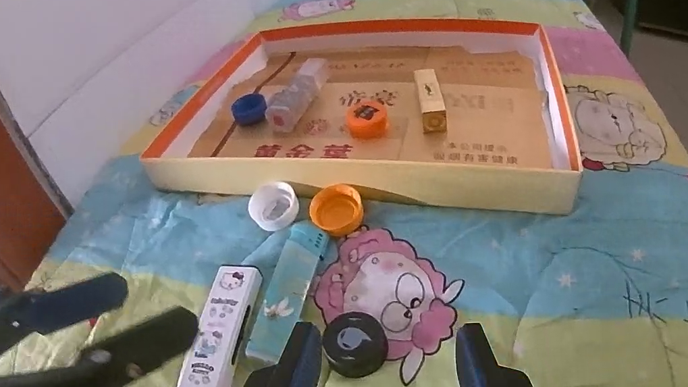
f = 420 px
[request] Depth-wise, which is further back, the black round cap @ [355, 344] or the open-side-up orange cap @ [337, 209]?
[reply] the open-side-up orange cap
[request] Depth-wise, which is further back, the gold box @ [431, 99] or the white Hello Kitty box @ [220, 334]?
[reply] the gold box
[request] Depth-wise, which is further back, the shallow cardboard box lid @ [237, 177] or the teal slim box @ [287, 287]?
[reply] the shallow cardboard box lid
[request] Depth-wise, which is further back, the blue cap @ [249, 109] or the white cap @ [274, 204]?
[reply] the blue cap
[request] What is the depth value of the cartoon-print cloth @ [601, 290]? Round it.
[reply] 20 cm
